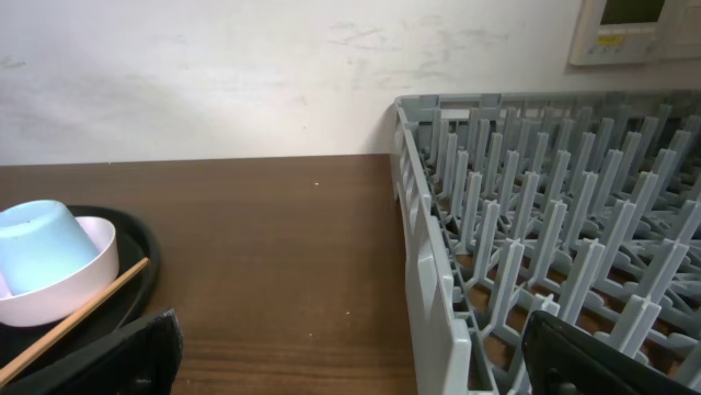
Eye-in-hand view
Is there more horizontal room between the chopstick located at (42,345) and the right edge of the photo than between it and the left edge? Answer: Yes
Sorting the cup located at (47,247) and the chopstick located at (42,345) by pixel row counted from the top, smallest first, which ends up first in the list: the chopstick located at (42,345) or the cup located at (47,247)? Answer: The cup
If you faced the camera, which of your ears, right or left, would be farther from the chopstick located at (42,345)? Answer: Left
Plotting raw top-origin pixel (x, y) centers on a standard y-up chart, which point sits nearer the chart's bottom, the chopstick located at (42,345) or the cup located at (47,247)? Answer: The cup
